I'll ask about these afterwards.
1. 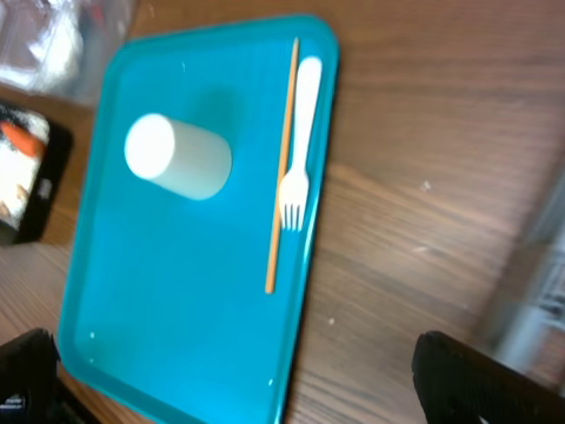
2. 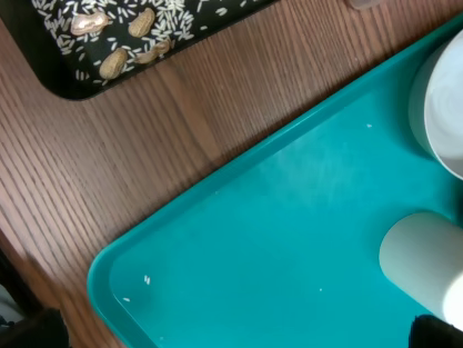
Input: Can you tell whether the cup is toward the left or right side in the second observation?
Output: right
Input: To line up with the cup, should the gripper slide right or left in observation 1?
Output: left
